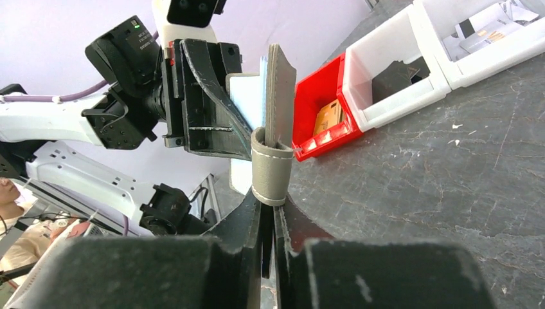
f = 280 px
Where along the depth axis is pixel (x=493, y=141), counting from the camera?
Somewhere near 0.277 m.
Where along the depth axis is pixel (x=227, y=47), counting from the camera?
Somewhere near 0.255 m.
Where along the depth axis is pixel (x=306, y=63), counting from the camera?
Somewhere near 0.844 m.
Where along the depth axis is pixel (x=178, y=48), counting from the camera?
Somewhere near 0.236 m.
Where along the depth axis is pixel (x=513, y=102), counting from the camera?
Somewhere near 0.289 m.
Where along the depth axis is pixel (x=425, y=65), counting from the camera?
Somewhere near 0.414 m.
